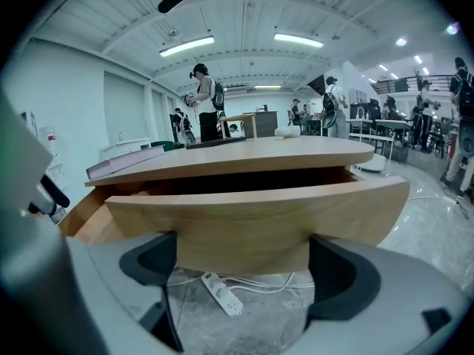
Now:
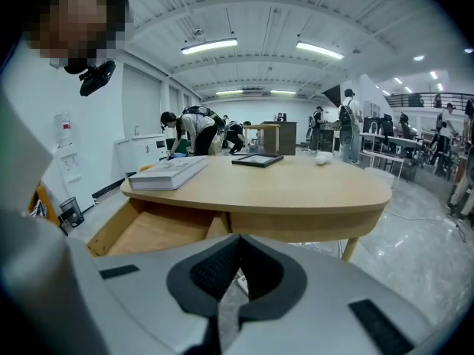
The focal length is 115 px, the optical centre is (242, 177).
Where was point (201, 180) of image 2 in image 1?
[141, 163]
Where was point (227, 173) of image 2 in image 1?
[170, 155]
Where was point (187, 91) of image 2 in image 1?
[171, 93]
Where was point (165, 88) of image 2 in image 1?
[148, 92]
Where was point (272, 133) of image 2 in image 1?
[250, 124]
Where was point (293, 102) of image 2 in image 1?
[279, 96]
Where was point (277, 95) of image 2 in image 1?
[262, 90]
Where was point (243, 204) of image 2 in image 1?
[143, 170]
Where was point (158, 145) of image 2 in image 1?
[143, 149]
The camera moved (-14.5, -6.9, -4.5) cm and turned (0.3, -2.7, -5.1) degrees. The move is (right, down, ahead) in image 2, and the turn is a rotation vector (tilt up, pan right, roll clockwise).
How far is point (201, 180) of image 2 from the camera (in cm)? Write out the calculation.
Match in image 1: (141, 163)
Lens distortion: too large to triangulate
Estimated depth ~ 31.7 cm
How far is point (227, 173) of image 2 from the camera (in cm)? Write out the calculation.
Match in image 1: (170, 155)
Lens distortion: too large to triangulate
Estimated depth ~ 36.4 cm
